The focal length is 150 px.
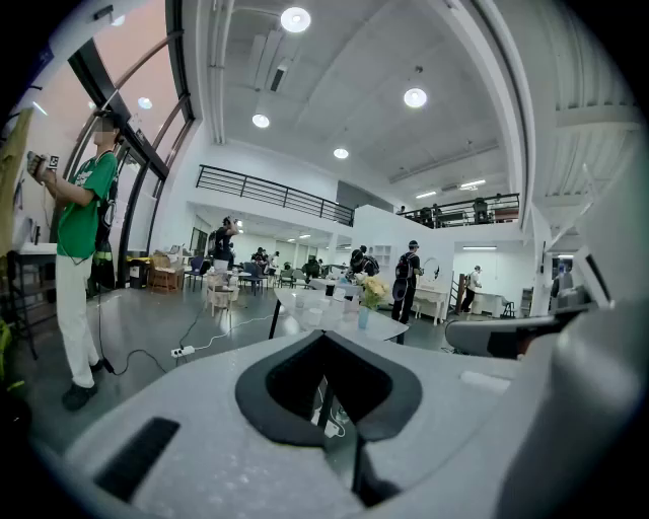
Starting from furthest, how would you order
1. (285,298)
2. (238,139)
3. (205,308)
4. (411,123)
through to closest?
(238,139) → (411,123) → (205,308) → (285,298)

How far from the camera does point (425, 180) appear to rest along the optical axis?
5.989 meters

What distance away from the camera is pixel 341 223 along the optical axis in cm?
613.2

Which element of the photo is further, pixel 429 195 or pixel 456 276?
pixel 429 195

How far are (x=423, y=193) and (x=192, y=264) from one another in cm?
920.6

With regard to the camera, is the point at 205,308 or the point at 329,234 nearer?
the point at 205,308

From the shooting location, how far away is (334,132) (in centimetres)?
444.1

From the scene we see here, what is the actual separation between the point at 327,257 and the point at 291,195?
8.899 feet

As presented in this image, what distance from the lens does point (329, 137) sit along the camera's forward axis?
470.1 cm

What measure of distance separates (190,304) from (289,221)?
3809 mm

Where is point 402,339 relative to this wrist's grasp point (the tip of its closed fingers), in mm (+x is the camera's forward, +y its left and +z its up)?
(728, -483, -480)

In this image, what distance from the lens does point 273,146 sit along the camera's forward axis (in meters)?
4.543

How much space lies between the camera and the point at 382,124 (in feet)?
12.393

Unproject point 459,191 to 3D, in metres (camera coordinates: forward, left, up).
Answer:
(4.730, -5.477, 2.588)

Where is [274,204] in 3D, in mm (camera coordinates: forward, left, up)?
(4895, 1682, 1713)

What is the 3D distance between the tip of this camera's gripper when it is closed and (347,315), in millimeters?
952

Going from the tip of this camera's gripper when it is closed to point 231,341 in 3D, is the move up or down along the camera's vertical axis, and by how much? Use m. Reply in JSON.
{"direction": "down", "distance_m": 0.976}

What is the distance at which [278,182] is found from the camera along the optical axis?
497.1 cm

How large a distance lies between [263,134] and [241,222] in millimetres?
3190

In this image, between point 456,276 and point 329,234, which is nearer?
point 456,276

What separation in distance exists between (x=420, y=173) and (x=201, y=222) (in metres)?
9.244

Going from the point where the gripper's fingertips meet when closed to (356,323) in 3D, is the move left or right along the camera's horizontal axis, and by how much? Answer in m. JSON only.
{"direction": "right", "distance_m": 0.180}

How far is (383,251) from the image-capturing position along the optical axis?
15.173 ft

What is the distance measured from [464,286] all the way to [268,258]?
6.330 metres

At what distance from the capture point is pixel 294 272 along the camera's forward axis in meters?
4.258

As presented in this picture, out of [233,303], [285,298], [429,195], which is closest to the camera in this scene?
[285,298]

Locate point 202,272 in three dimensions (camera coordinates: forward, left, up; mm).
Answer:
(2295, 2162, -307)
